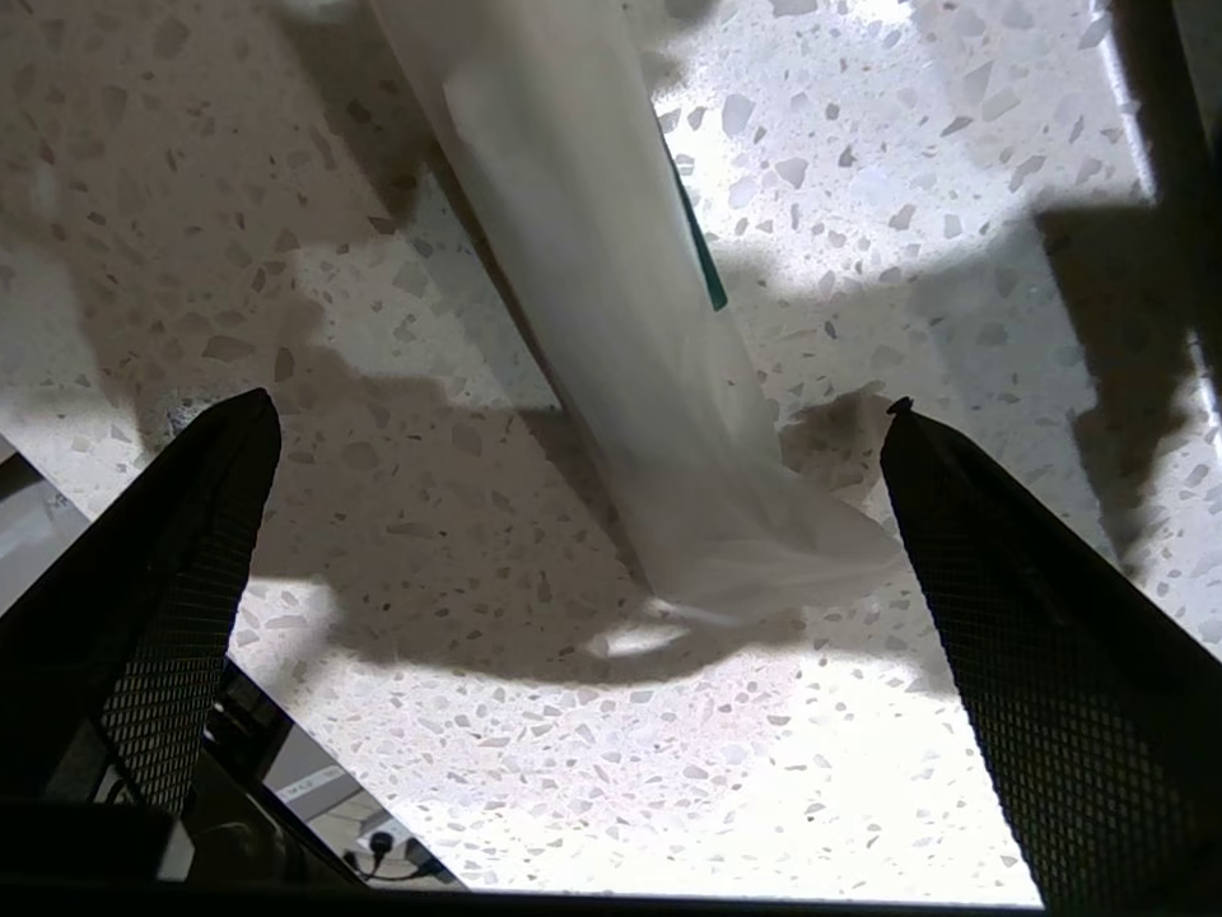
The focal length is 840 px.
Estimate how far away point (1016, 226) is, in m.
0.119
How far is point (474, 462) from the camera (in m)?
0.139
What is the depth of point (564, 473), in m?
0.139
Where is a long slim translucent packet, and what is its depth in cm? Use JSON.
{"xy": [615, 331], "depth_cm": 11.9}
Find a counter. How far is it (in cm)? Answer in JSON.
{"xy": [410, 766], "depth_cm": 17.3}
